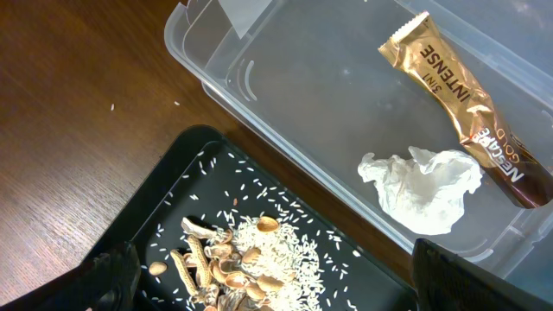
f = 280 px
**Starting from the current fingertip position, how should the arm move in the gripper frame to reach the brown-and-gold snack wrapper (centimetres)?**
Right: 15.1 centimeters; up: 2.1 centimeters; forward: 15.6 centimeters.

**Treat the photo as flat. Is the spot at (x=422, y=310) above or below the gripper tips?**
Below.

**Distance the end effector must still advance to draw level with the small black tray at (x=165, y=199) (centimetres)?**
16.1 centimeters.

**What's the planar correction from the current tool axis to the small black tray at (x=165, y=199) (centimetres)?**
Left: 11.1 centimeters; down: 8.8 centimeters.

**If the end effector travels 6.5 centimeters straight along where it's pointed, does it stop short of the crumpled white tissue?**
Yes.

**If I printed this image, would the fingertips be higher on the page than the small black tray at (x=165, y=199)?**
No.

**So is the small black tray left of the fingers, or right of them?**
Left.

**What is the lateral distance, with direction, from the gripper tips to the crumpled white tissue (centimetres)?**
Right: 10.8 centimeters.

